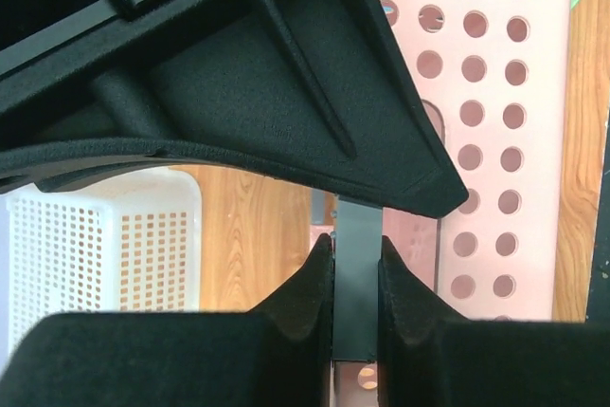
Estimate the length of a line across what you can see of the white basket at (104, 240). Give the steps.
Actual size ≈ 24.9 cm
Opposite edges: (9, 268), (200, 242)
Size in pixels = √((200 − 9)² + (268 − 242)²) = 193 px
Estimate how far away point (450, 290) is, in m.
0.14
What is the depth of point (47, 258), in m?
0.49
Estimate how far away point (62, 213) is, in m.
0.48
